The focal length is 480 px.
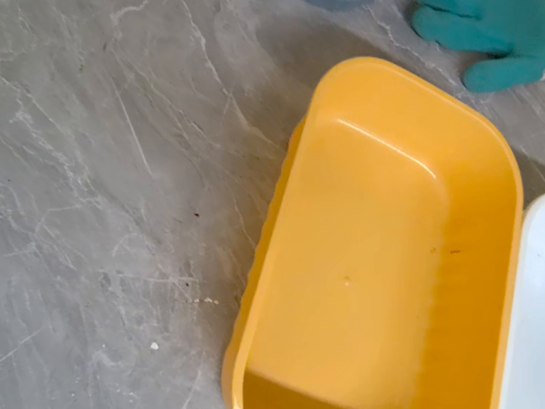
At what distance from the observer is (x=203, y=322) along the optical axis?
0.982 feet

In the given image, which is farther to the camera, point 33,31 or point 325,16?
point 325,16

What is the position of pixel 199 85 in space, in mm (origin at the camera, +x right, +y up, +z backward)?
(-52, 78, -333)

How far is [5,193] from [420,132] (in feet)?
0.929

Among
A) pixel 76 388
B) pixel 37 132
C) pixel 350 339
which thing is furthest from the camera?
pixel 350 339

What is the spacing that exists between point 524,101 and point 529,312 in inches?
7.10

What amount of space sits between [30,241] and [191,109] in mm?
130

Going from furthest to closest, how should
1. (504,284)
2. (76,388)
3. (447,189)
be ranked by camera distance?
(447,189)
(504,284)
(76,388)

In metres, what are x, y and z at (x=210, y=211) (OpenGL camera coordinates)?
(-0.042, -0.004, -0.317)

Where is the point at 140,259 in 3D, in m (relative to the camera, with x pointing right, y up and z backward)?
(-0.083, -0.032, -0.293)

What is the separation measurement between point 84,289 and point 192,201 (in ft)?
0.279

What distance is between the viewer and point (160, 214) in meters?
0.304

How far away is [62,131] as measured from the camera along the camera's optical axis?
0.292 m

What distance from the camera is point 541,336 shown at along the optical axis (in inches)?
15.55

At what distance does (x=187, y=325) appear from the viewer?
0.295m

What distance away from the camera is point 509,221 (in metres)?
0.327

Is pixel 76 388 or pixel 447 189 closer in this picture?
pixel 76 388

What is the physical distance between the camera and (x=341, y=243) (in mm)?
344

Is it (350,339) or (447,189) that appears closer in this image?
(350,339)

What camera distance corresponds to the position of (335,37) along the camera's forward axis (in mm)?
385

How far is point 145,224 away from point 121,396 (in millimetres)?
97

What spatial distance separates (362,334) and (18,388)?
0.218 meters

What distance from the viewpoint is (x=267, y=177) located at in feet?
1.106
